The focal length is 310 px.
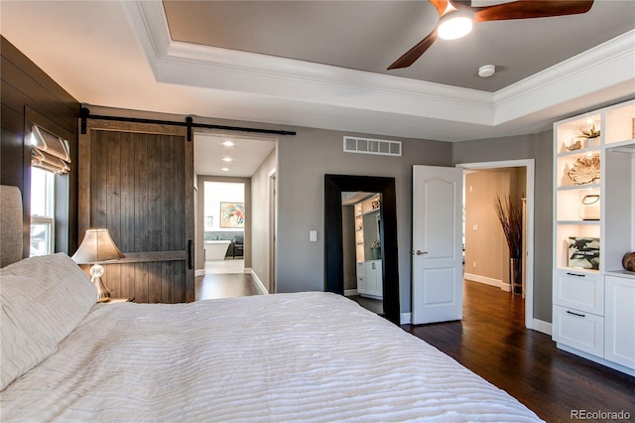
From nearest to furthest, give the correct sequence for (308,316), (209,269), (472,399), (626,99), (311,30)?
1. (472,399)
2. (308,316)
3. (311,30)
4. (626,99)
5. (209,269)

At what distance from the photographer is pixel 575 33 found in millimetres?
2287

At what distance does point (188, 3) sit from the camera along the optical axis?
199 centimetres

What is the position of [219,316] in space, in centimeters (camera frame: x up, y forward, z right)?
(-60, 175, -56)

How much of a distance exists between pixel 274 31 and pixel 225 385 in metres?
2.31

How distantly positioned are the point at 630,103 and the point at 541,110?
24.7 inches

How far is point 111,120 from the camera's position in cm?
294

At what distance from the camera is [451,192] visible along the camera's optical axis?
13.5 ft

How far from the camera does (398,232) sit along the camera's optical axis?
3.97m

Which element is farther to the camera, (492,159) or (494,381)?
(492,159)

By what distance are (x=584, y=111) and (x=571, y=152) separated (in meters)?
0.40

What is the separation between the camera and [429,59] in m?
2.66

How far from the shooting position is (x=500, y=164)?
159 inches

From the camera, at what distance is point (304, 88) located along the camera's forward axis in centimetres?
282

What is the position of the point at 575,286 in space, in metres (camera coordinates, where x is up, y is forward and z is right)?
(-0.75, 3.07, 2.58)

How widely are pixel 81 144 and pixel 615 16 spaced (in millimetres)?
4324

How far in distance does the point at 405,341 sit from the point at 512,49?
8.27ft

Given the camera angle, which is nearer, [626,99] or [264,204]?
[626,99]

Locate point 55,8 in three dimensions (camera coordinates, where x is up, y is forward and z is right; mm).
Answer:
(1063, 1609, -1375)

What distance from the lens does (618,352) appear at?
268 centimetres

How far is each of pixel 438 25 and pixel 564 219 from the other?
2.69 m

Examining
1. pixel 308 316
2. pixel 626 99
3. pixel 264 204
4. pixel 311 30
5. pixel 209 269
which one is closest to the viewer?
pixel 308 316
